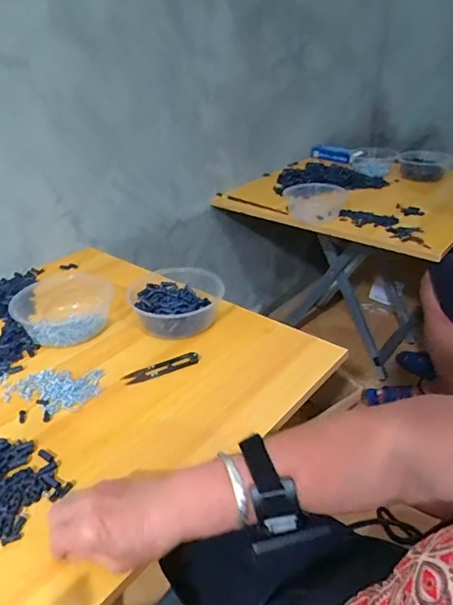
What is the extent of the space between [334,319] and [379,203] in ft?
1.672

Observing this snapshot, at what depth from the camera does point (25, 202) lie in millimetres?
799

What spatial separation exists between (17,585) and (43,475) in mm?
101

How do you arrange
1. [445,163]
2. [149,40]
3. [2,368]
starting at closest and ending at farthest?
[2,368] → [149,40] → [445,163]

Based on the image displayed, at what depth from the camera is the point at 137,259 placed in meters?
1.134

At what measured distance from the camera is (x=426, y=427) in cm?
34.1

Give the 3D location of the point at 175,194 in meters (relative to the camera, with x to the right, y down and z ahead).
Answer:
(-0.120, -0.254, 1.098)

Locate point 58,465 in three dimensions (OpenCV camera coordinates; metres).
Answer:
(-0.171, 0.166, 0.473)

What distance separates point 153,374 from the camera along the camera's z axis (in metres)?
0.587

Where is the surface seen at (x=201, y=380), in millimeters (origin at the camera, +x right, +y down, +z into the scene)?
(-31, 97, 584)

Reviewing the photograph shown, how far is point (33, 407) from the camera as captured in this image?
1.782 ft

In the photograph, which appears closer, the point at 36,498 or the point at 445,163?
the point at 36,498

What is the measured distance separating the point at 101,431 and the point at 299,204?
2.196 feet

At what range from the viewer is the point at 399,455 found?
0.341 metres

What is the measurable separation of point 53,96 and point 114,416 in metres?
0.568

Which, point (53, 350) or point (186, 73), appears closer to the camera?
point (53, 350)

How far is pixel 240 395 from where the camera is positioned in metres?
0.562

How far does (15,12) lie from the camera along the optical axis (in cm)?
70.1

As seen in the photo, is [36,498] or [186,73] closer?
[36,498]

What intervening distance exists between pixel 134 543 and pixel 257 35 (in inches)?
47.61

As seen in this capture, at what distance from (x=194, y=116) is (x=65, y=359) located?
0.629 m

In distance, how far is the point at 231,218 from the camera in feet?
4.101

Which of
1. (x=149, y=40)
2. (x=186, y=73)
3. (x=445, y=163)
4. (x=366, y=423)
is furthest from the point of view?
(x=445, y=163)
